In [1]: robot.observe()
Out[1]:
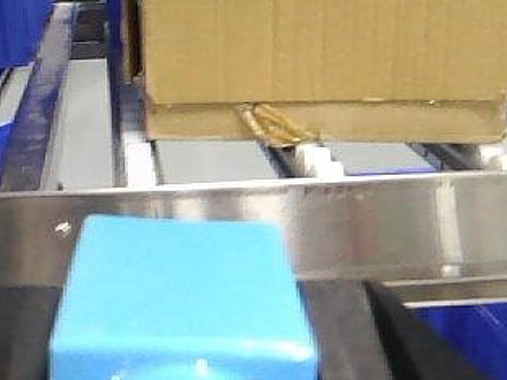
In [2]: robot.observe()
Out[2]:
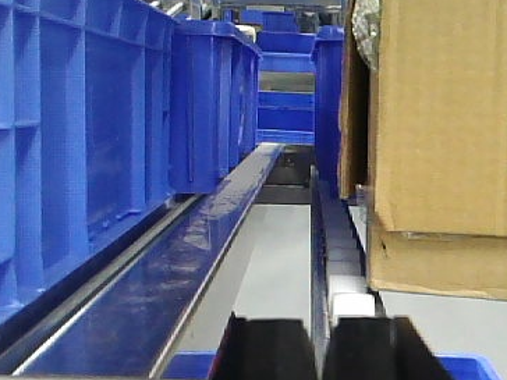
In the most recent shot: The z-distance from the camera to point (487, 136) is 33.1 centimetres.
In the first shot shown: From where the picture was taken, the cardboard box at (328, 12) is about 64.0 centimetres away.
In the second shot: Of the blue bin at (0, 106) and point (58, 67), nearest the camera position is the blue bin at (0, 106).
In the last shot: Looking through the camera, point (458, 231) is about 33.9 centimetres away.
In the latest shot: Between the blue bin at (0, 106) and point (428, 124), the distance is 19.3 centimetres.
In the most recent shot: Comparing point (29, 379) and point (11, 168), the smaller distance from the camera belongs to point (29, 379).
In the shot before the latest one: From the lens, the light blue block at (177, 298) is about 9.5 centimetres away.
